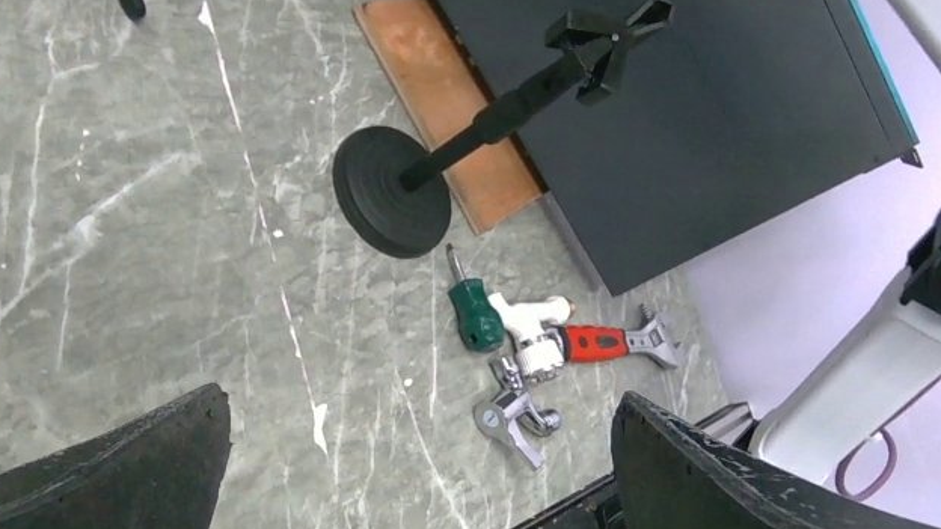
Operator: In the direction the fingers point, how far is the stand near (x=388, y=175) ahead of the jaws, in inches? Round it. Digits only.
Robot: 13
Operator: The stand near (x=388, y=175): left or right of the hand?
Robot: left
